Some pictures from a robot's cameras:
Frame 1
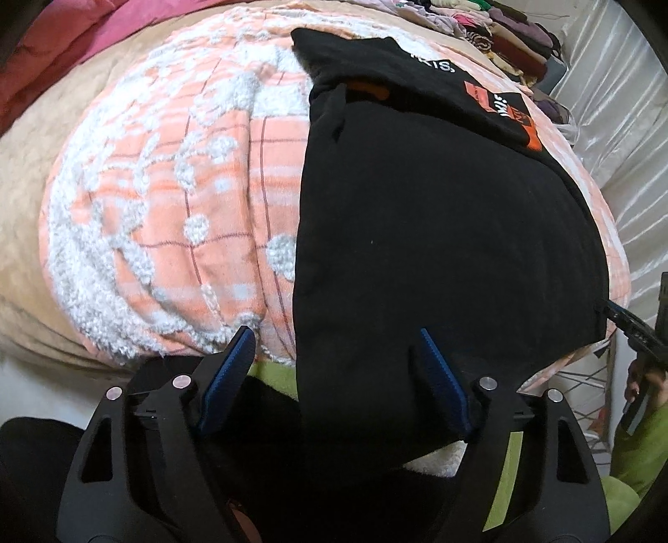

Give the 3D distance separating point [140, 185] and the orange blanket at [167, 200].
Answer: approx. 2.7 cm
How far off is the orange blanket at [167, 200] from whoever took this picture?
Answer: approx. 12.3 cm
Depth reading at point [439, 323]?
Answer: approx. 12.6 cm
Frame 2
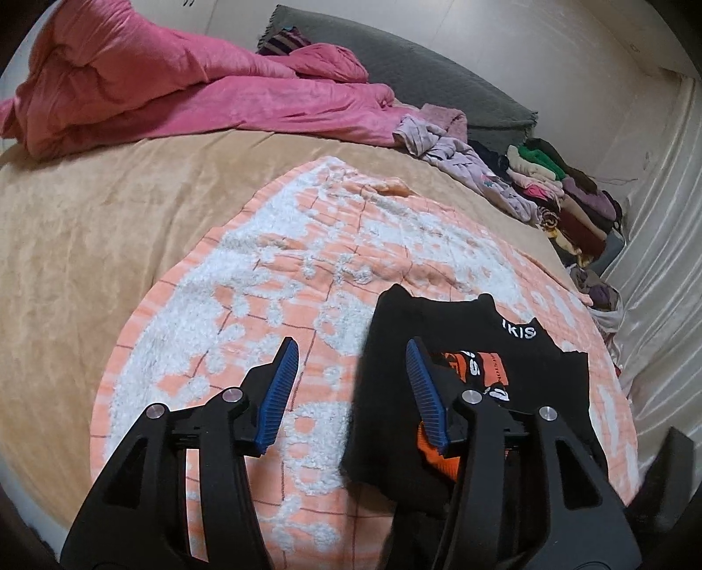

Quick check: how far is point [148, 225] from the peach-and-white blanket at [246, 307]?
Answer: approx. 17.2 cm
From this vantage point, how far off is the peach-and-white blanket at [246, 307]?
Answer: approx. 23.0 cm
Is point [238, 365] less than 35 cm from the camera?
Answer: yes
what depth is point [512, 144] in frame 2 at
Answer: approx. 159.4 cm
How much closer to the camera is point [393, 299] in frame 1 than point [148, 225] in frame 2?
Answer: 12.6 cm
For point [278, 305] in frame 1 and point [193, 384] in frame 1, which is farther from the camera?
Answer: point [278, 305] in frame 1
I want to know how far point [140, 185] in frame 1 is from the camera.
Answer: approx. 12.1 cm
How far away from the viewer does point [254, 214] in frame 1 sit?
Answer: approx. 13.3 cm
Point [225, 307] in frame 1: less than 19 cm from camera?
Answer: yes
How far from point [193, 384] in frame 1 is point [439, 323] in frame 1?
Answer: approx. 11.7 cm
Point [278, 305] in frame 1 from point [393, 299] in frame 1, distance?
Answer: approx. 5.7 cm
